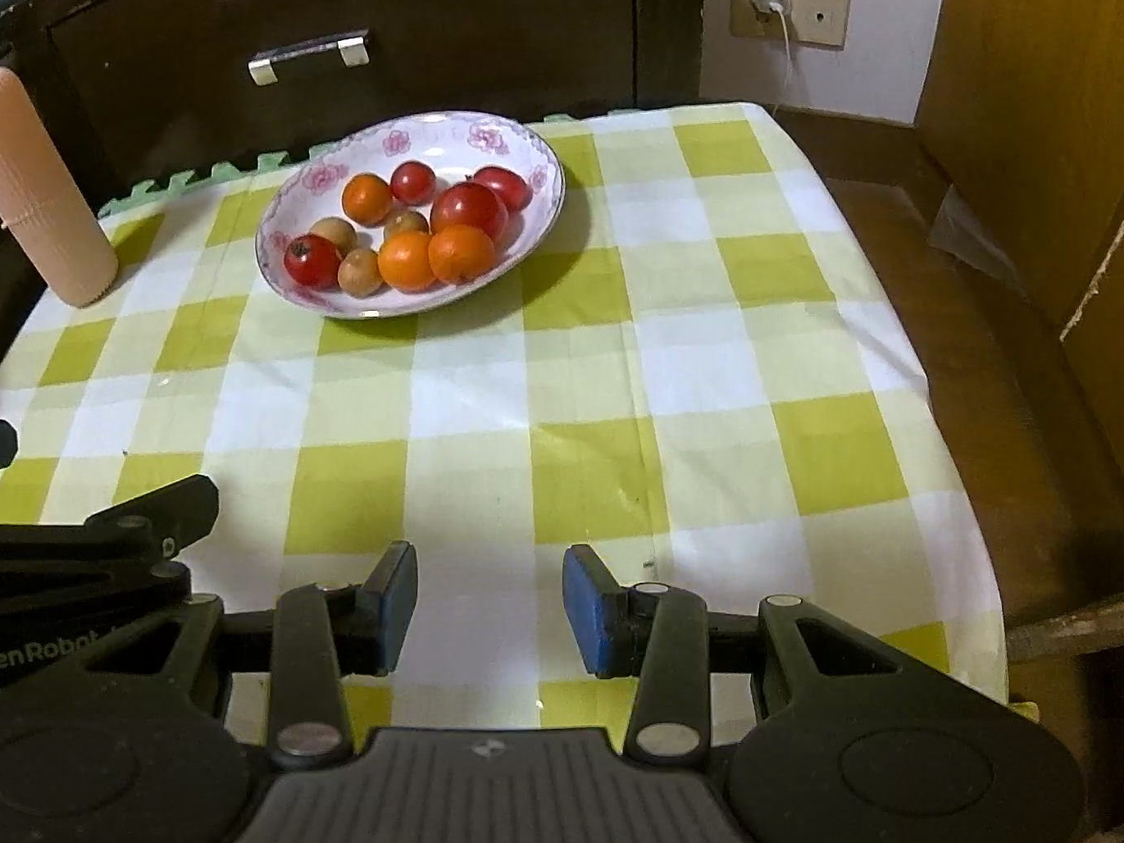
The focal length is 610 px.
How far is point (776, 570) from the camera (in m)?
0.220
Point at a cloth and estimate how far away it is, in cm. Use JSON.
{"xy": [693, 389], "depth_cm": 27.3}
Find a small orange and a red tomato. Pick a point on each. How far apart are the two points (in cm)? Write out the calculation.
Small orange: pixel (461, 252), depth: about 28.4 cm
Red tomato: pixel (466, 203), depth: about 30.3 cm
Offset across the image: about 3.2 cm
Depth offset = 30.3 - 28.4 = 1.9 cm
Straight-line distance = sqrt(offset across the image^2 + depth offset^2) = sqrt(3.2^2 + 1.9^2) = 3.7 cm
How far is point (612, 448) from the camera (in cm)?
26.4
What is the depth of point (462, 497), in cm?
26.4
